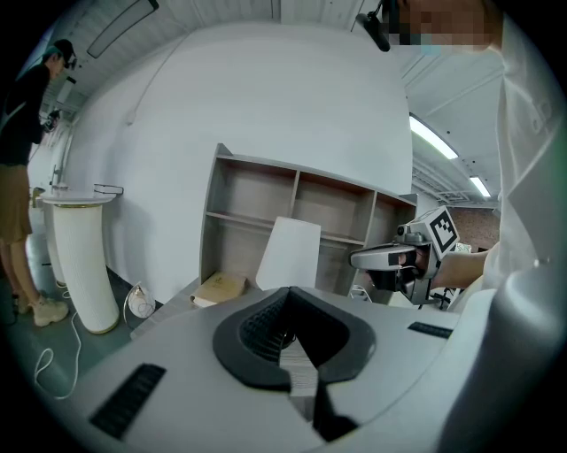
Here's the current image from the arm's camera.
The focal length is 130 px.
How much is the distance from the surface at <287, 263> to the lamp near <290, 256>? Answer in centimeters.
1.7 cm
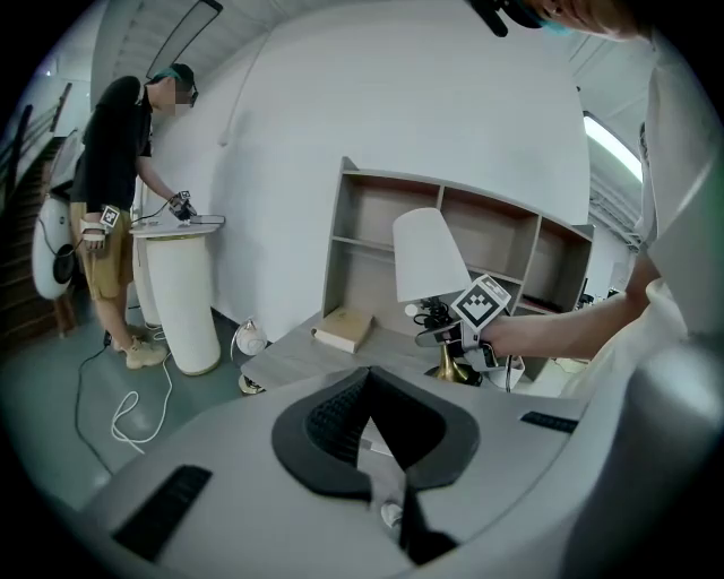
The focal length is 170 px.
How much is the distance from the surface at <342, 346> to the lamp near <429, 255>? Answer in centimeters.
39.7 cm
